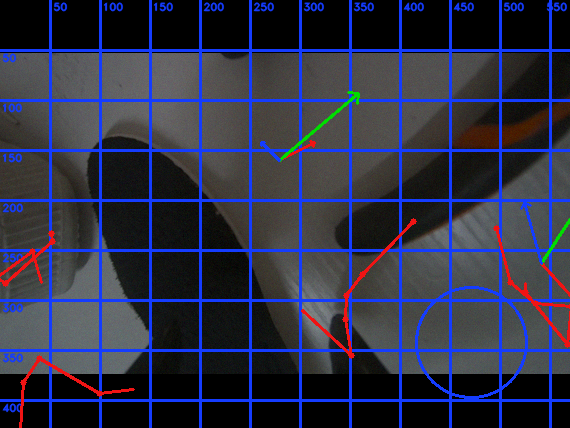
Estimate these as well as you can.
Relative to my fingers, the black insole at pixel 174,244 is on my left.
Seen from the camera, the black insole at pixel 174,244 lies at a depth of 12 cm.
